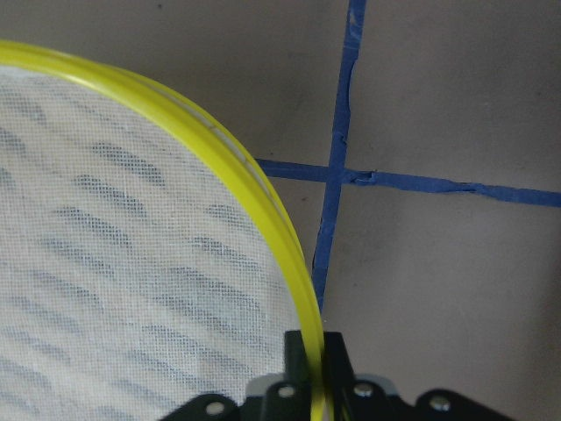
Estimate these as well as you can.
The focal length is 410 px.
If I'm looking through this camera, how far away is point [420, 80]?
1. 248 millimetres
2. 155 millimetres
1. 248 millimetres
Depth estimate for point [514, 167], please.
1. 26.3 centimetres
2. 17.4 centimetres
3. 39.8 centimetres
1. 26.3 centimetres
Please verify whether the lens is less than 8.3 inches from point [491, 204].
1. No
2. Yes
1. No
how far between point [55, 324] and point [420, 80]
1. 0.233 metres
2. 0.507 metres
1. 0.233 metres
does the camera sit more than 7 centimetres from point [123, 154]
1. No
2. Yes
2. Yes
